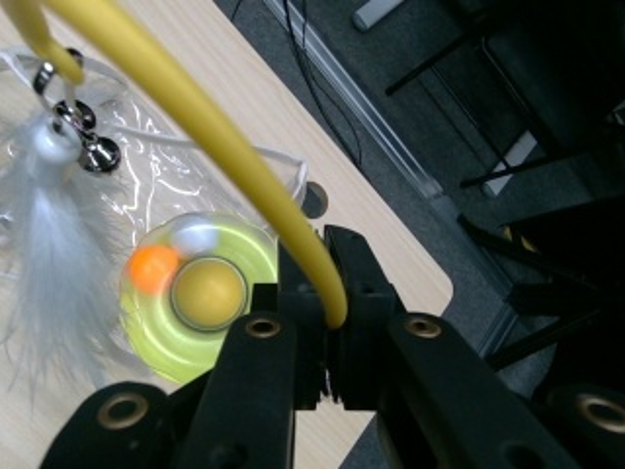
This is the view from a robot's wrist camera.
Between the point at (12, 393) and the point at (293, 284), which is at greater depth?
the point at (12, 393)
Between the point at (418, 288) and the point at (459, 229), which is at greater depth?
the point at (459, 229)
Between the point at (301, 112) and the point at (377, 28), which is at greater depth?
the point at (377, 28)
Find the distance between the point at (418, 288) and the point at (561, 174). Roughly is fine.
~153 cm
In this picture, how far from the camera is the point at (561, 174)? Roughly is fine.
~182 cm
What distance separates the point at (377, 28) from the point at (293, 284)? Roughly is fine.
~160 cm
